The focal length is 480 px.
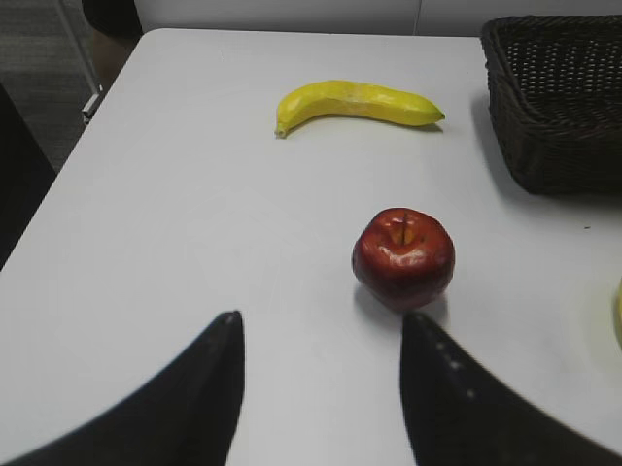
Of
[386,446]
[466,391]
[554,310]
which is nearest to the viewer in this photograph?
[466,391]

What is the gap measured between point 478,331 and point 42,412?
0.31 meters

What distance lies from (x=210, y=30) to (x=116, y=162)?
26.1cm

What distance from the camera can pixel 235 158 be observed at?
1.579 feet

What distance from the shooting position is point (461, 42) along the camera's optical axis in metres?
0.62

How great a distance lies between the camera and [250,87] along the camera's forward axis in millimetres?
559

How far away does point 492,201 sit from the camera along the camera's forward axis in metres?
0.44

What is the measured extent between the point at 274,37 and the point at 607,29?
1.246 ft

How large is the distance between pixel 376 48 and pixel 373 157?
0.20 m

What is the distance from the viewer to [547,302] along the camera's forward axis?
369mm

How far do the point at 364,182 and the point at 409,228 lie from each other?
0.434ft

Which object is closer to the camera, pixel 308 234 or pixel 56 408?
pixel 56 408

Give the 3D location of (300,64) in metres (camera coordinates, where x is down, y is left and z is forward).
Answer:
(-0.187, 0.013, 0.588)

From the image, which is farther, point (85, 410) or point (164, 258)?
point (164, 258)

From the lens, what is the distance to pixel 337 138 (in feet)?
1.64

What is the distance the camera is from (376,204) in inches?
17.26

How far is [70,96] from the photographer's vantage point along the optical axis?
5.919 feet

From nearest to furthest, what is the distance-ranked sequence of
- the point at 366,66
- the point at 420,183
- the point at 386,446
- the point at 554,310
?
the point at 386,446 → the point at 554,310 → the point at 420,183 → the point at 366,66

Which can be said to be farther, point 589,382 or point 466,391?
point 589,382

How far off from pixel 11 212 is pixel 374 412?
2.933ft

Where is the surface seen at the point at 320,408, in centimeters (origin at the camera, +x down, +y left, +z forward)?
(12.9, -0.6, 32.3)

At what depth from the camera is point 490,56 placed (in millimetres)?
444

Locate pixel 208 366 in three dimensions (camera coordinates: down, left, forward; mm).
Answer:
(28, 19, 89)
